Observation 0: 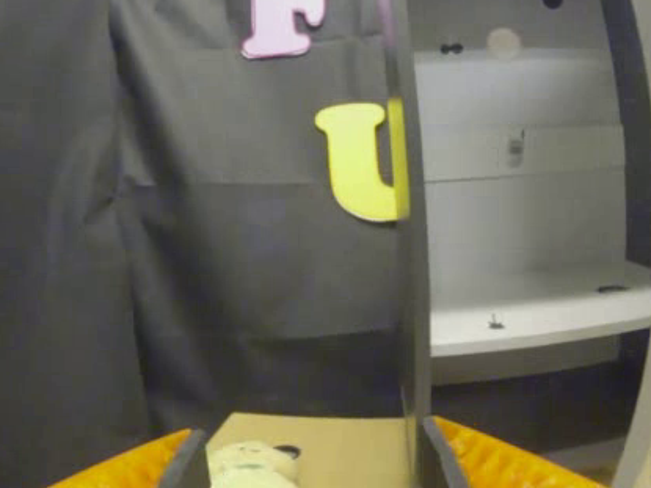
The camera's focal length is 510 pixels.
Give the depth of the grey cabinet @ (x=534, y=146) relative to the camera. 651 millimeters
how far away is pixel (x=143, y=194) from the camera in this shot 1085 millimeters
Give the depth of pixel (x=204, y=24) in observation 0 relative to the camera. 1110 millimeters
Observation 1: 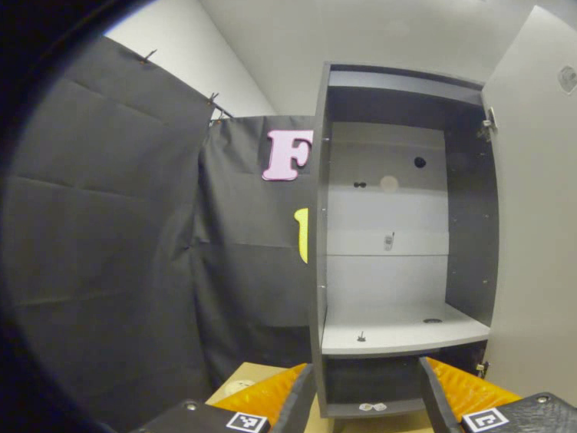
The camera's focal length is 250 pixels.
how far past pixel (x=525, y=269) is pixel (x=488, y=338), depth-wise 62 millimeters
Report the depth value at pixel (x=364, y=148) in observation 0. 1085 millimeters
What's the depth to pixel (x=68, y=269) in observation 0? 954 millimeters
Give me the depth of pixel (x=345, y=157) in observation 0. 1092 millimeters
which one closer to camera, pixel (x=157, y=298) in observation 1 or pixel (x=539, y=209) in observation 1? pixel (x=539, y=209) in observation 1
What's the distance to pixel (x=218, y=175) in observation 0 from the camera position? 1089 millimeters
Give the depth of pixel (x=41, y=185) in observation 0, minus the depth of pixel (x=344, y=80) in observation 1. 458 millimeters
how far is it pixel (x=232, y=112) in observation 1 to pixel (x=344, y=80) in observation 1 1372 millimeters
